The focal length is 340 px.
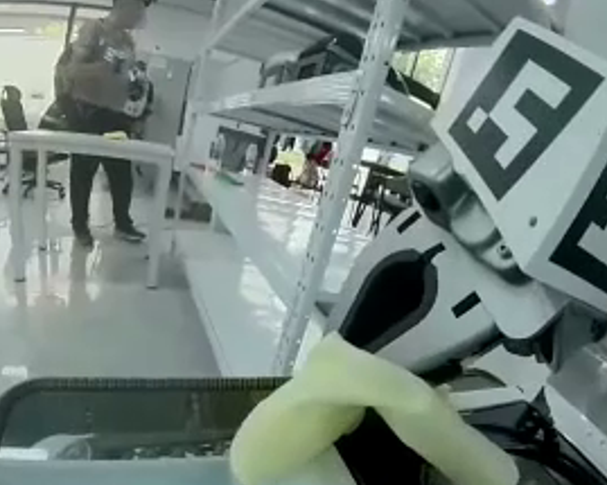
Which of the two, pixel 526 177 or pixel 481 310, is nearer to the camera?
pixel 526 177

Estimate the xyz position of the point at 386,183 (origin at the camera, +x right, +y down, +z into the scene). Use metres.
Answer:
(0.812, -0.586, 3.380)

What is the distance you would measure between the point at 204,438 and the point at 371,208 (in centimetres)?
369.1

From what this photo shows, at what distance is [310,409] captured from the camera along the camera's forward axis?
0.137 m

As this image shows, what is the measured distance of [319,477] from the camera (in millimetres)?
137

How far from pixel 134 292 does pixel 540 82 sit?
1916 millimetres

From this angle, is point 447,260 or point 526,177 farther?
point 447,260

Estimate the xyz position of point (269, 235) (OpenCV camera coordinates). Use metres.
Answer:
(-0.105, -0.023, 1.072)

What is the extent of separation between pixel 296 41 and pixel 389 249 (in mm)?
1819

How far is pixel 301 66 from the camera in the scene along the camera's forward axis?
1168mm

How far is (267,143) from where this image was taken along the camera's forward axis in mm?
2536

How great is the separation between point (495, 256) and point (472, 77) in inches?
3.00

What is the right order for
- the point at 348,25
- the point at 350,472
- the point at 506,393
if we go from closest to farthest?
the point at 350,472, the point at 506,393, the point at 348,25

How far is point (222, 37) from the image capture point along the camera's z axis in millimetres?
1808

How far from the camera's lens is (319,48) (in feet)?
3.523

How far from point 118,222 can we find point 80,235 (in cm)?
30.8

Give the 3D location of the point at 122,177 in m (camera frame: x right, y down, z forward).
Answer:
(-1.234, -0.499, 2.220)

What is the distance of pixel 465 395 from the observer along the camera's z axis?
0.247 metres

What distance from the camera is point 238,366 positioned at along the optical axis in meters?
1.096

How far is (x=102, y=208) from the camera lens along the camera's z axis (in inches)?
102.80

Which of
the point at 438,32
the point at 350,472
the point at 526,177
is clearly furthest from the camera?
the point at 438,32

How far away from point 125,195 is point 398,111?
2.149 m

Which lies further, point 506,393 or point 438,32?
point 438,32
